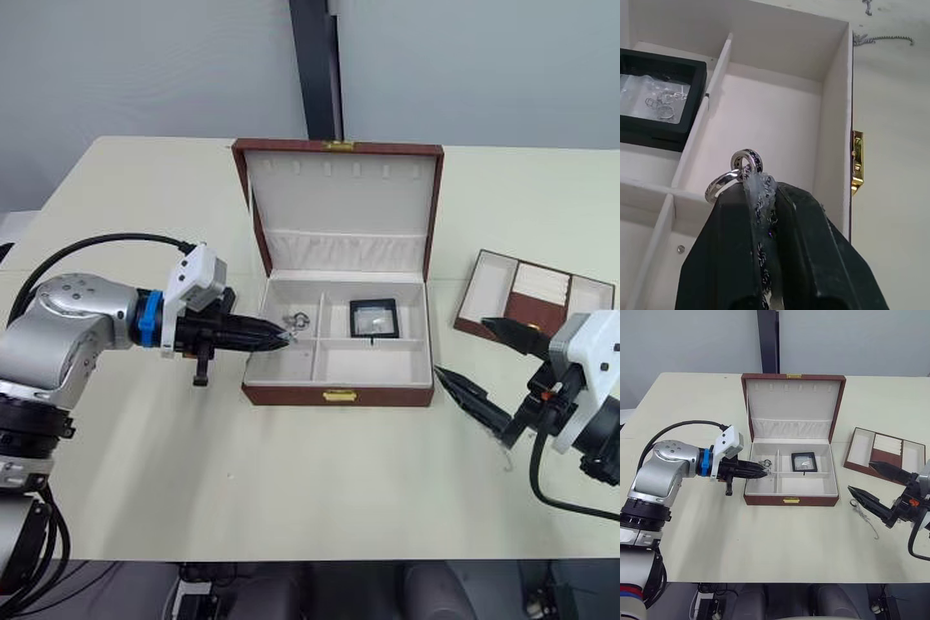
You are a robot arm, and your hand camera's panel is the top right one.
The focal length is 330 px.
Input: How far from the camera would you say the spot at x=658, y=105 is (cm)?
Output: 21.2 cm
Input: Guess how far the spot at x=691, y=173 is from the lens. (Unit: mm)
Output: 193 mm
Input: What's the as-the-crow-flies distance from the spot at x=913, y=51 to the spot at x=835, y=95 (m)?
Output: 0.159 m
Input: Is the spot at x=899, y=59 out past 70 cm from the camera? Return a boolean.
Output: false
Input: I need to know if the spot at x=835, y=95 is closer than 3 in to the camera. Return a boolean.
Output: false
